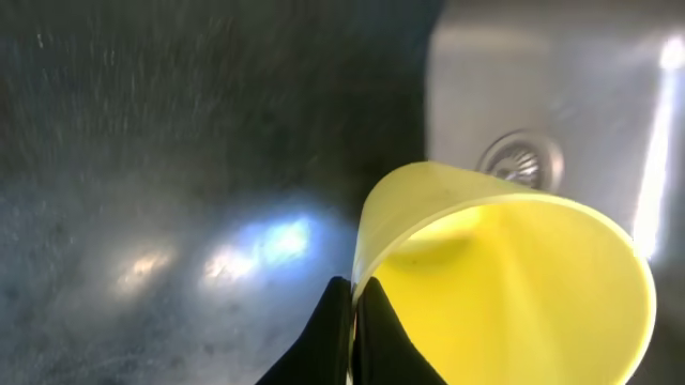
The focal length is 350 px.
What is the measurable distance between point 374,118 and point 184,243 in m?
0.114

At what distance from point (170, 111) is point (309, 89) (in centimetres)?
6.6

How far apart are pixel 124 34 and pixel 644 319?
209mm

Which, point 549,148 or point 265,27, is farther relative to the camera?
point 549,148

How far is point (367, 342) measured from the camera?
0.221 feet

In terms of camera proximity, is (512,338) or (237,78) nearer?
(512,338)

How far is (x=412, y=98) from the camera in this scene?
18.5 centimetres

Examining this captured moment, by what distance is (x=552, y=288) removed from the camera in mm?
120

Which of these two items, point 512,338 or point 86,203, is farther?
point 86,203

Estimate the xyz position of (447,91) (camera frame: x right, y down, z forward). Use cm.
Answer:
(6.2, -5.6, 18.9)

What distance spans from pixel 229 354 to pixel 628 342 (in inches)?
6.71

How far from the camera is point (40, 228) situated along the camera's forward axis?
0.153 metres

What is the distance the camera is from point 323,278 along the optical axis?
19.0 centimetres

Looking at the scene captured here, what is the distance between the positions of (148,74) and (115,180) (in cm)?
5.0

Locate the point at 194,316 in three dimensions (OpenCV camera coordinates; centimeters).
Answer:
(-7.2, 6.3, 17.7)

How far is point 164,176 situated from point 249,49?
7.2 cm

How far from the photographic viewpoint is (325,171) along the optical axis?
0.181 metres

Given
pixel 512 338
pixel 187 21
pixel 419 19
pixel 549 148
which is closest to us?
pixel 512 338

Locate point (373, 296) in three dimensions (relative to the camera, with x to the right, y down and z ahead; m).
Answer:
(0.009, 0.026, 0.086)

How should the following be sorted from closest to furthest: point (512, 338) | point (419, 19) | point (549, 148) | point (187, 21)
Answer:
point (512, 338) < point (187, 21) < point (419, 19) < point (549, 148)

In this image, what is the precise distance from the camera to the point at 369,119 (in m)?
0.181

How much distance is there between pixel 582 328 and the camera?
10.6 cm

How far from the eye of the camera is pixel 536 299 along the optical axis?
0.406 ft
